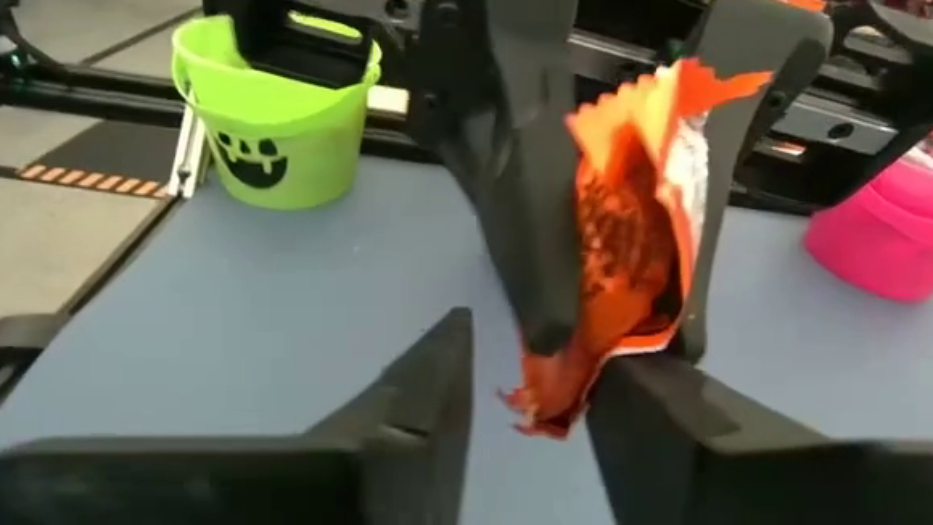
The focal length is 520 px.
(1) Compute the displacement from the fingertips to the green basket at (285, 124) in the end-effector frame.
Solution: 0.14 m to the left / 0.00 m up / 0.27 m forward
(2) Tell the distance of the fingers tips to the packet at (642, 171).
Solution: ~0.04 m
